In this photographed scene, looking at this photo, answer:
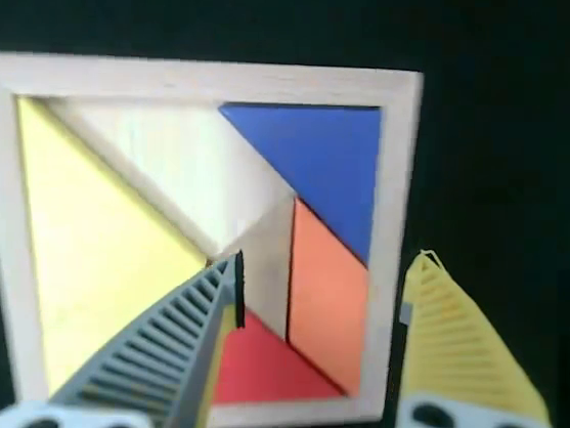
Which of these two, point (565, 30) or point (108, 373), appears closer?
point (108, 373)

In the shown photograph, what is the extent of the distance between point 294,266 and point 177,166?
0.049 metres

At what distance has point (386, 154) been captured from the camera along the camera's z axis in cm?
14.5

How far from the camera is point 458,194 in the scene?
6.11 inches

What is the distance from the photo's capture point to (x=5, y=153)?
128 mm

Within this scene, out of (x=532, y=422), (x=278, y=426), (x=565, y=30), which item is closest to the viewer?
(x=532, y=422)

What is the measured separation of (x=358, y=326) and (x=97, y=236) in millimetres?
90

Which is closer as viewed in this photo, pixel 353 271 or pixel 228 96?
pixel 228 96

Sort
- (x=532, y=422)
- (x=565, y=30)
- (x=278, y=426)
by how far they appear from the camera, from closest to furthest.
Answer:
1. (x=532, y=422)
2. (x=565, y=30)
3. (x=278, y=426)

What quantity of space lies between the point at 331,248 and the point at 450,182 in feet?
0.146

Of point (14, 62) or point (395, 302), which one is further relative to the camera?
point (395, 302)

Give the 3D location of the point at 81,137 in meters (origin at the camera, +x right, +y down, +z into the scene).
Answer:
(-0.058, -0.022, 0.131)

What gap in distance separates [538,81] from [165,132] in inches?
4.60

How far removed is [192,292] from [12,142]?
68 mm

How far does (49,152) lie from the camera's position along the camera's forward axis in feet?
0.426

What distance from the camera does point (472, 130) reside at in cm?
15.0

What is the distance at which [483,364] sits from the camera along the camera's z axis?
9.0 cm

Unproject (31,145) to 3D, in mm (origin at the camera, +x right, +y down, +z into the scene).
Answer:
(-71, -19, 128)

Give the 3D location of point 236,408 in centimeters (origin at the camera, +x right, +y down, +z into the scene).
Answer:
(-1.7, 6.6, 16.2)

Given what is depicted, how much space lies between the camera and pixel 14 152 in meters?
0.128

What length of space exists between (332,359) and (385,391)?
2.5 cm

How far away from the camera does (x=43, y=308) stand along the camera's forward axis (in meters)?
0.141

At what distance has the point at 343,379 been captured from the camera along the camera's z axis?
0.538ft
